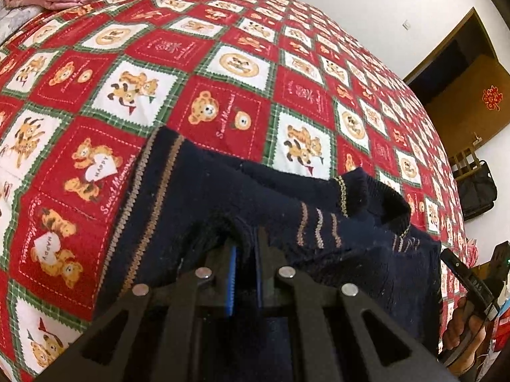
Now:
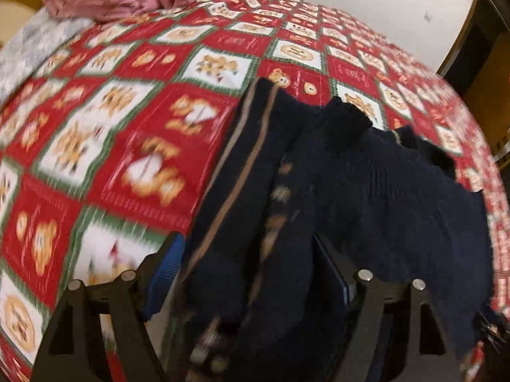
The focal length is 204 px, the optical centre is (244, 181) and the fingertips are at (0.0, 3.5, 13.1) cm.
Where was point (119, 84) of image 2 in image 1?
[32, 114]
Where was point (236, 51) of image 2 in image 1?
[163, 63]
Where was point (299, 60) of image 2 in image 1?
[238, 76]
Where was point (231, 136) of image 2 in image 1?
[121, 217]
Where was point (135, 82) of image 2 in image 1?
[46, 112]
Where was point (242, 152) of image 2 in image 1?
[130, 243]
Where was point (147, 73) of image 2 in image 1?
[60, 97]
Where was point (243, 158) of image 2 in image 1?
[131, 252]
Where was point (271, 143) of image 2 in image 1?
[168, 226]
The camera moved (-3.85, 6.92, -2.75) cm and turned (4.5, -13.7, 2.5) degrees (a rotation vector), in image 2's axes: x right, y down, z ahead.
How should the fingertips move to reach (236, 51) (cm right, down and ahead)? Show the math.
Match in image 1: (163, 63)
Lens distortion: too large to triangulate
Estimated depth ≈ 25.0 cm
Right of the camera ≈ -1.1 cm
Down from the camera ≈ -18.8 cm
From the fingertips = (right, down, depth) - fingertips = (-1.1, -18.8, 25.0) - (0.0, 3.5, 13.1) = (-1.1, -22.3, 11.9) cm
Would the fingertips close on that exact spot? no
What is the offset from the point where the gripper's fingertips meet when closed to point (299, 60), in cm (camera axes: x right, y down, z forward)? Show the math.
Match in image 1: (238, 76)
Lens distortion: too large to triangulate
Estimated depth ≈ 25.5 cm
Right of the camera ≈ 8.1 cm
Down from the camera ≈ -18.0 cm
From the fingertips = (right, down, depth) - fingertips = (8.1, -18.0, 25.5) - (0.0, 3.5, 13.1) = (8.1, -21.5, 12.4) cm
Would the fingertips close on that exact spot? no
